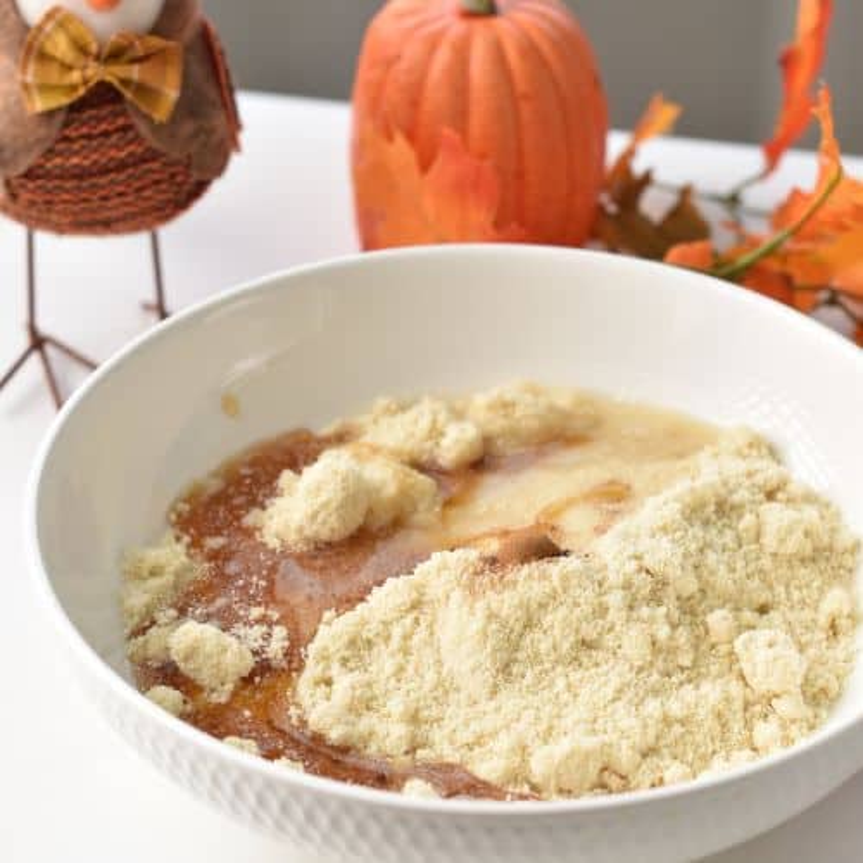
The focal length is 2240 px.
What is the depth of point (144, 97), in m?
0.839
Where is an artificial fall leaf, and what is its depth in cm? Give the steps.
Pixel: (798, 237)
Edges: (744, 285), (856, 182)
Span in pixels = sqrt((856 - 744)^2 + (285 - 182)^2) = 152 px
Physical span ≈ 6.1 cm
Depth = focal length * physical span / span in pixels = 2240 * 6.1 / 152 = 89.9 cm
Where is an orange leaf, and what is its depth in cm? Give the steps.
Pixel: (425, 194)
Edges: (354, 175), (523, 232)
Span in pixels = sqrt((523 - 354)^2 + (232 - 175)^2) = 178 px
Physical span ≈ 7.3 cm
Depth = focal length * physical span / span in pixels = 2240 * 7.3 / 178 = 91.9 cm
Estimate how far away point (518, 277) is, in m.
0.872
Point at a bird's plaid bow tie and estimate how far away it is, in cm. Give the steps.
Pixel: (92, 64)
Edges: (21, 57), (182, 78)
Span in pixels = sqrt((182 - 21)^2 + (78 - 57)^2) = 162 px
Physical span ≈ 6.0 cm
Depth = focal length * physical span / span in pixels = 2240 * 6.0 / 162 = 83.0 cm
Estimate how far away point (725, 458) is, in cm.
81.0
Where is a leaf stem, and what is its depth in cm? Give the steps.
Pixel: (777, 237)
Edges: (725, 278), (843, 175)
Span in pixels = sqrt((843 - 725)^2 + (278 - 175)^2) = 157 px
Physical span ≈ 6.2 cm
Depth = focal length * physical span / span in pixels = 2240 * 6.2 / 157 = 88.5 cm
